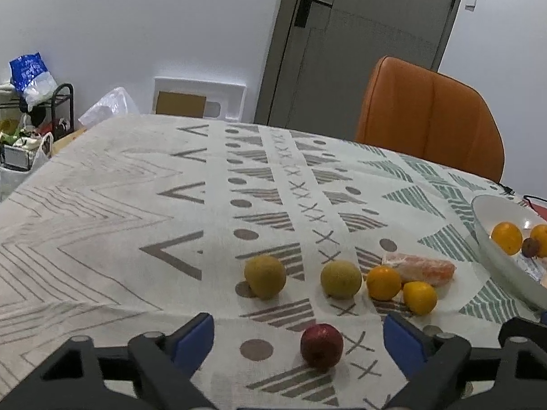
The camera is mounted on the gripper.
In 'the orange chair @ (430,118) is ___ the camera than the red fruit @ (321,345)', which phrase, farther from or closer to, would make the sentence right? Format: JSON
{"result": "farther from"}

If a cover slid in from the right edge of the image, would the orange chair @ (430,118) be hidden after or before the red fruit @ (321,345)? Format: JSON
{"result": "before"}

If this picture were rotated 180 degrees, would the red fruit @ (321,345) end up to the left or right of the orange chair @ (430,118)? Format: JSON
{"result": "right"}

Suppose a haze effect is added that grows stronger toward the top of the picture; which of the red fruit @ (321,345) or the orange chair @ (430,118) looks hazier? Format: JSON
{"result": "the orange chair"}

